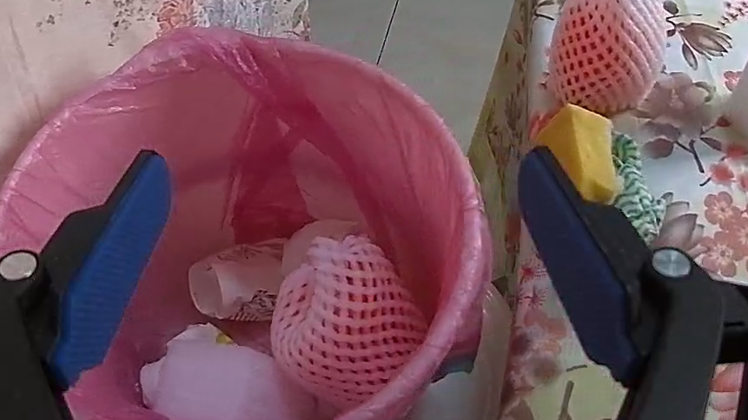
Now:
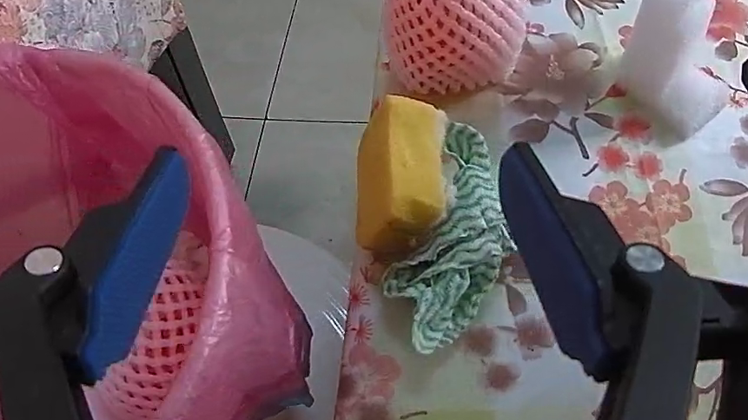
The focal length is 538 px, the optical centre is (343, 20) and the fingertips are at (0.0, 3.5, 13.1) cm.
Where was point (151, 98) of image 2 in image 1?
[383, 89]
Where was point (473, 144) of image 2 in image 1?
[628, 148]
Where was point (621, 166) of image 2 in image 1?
[728, 180]
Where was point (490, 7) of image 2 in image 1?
[647, 40]
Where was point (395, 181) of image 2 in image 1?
[583, 167]
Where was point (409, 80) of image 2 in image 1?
[568, 97]
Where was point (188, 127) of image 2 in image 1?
[428, 116]
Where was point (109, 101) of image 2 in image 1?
[320, 91]
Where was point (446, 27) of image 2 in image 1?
[613, 53]
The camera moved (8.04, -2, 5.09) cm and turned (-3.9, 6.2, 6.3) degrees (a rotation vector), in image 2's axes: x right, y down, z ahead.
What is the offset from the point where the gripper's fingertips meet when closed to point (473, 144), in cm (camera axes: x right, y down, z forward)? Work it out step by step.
In image 1: (628, 148)
Lens distortion: too large to triangulate
Estimated depth: about 25.0 cm
Right of the camera: about 6.2 cm
Down from the camera: about 6.0 cm
From the fingertips = (right, down, depth) - fingertips = (6.2, 6.0, 25.0) - (0.0, 3.5, 13.1) = (6.2, 2.5, 11.9) cm
Between the fingers? no
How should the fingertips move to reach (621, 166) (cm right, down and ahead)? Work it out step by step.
In image 1: (728, 180)
Lens distortion: too large to triangulate
Estimated depth: about 25.9 cm
Right of the camera: about 15.2 cm
Down from the camera: about 8.0 cm
From the fingertips = (right, down, depth) - fingertips = (15.2, 8.0, 25.9) - (0.0, 3.5, 13.1) = (15.2, 4.5, 12.8) cm
Between the fingers? no
